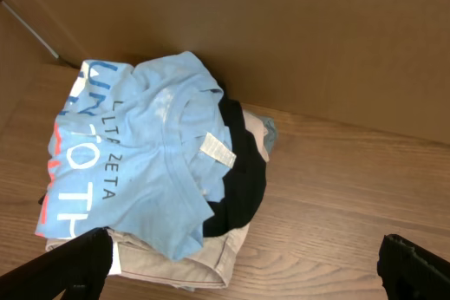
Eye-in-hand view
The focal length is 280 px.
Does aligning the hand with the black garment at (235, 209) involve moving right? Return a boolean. false
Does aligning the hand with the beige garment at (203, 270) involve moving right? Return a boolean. false
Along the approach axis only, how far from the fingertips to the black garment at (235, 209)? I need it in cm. 21.4 cm along the approach axis.
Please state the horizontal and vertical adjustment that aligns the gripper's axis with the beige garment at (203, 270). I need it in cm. It's 5.8 cm left and 24.1 cm down.
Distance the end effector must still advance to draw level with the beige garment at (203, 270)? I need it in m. 0.189 m.
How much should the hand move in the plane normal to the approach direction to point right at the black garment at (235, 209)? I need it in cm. It's 1.5 cm left and 15.9 cm down.
